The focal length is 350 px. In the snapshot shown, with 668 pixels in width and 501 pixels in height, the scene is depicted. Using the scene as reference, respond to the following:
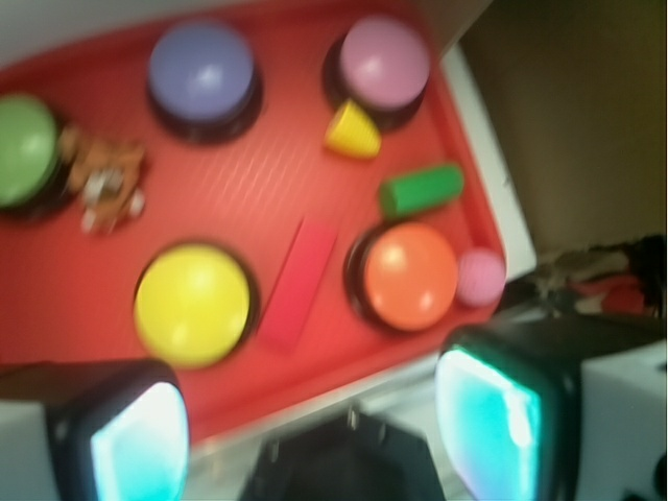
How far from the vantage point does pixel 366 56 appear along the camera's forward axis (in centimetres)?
25.0

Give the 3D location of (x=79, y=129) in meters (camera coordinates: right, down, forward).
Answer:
(-0.160, -0.085, 0.221)

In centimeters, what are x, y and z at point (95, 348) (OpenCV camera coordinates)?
(-15.7, 6.5, 23.4)

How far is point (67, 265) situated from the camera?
0.772ft

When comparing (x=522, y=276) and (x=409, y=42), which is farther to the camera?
(x=522, y=276)

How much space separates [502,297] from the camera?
299 mm

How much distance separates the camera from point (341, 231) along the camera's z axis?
27.4cm

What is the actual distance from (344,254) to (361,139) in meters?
0.089

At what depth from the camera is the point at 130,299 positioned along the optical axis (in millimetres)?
241

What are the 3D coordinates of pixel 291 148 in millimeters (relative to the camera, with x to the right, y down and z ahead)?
(-20, -85, 272)

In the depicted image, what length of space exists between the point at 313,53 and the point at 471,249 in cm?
21.4

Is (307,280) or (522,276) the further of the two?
(522,276)

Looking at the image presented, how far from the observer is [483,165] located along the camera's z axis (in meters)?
0.310

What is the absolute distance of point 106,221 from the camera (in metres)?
0.233

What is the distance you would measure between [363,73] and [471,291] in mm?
183

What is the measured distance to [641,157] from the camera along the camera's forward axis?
0.214 metres

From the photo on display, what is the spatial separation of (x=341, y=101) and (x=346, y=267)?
13.0 centimetres

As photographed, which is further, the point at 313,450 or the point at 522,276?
the point at 522,276

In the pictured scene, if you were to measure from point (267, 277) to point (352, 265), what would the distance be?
0.064 meters

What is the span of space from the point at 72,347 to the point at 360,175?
25.0 cm

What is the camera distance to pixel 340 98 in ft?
0.873
